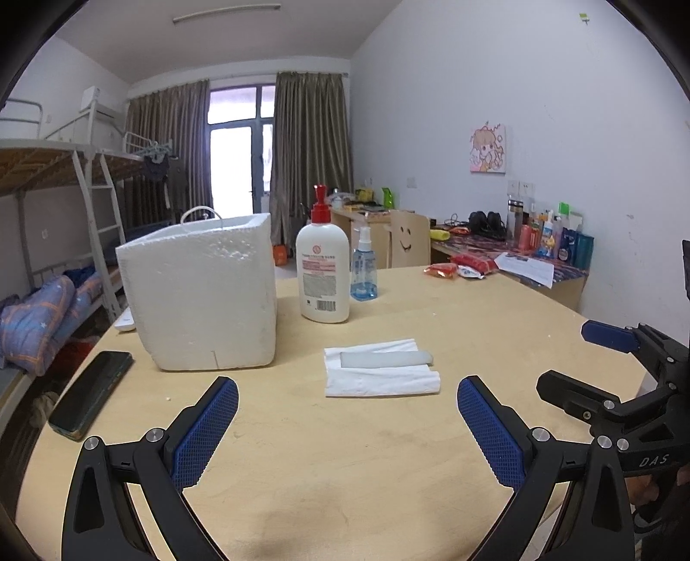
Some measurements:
Question: i want the lotion pump bottle @ (323, 272) where the white foam box @ (202, 294) is. how far left/right, up/down and forward/back in camera terms? [cm]
Answer: left 11.6, then down 3.2, then back 11.8

Question: in this photo, which way does the white foam box @ (202, 294) have to slide to end up at the pale grey bar @ (383, 359): right or left?
Answer: right

Question: Hey, can you tell me if the lotion pump bottle @ (323, 272) is narrower than 10 centimeters?
Answer: yes

Question: To place the blue spray bottle @ (364, 268) at the white foam box @ (202, 294), which direction across the image would it travel, left or right?
Answer: left

Question: Image-space vertical direction needed to move the blue spray bottle @ (364, 268) onto the pale grey bar @ (383, 359): up or down?
Answer: down

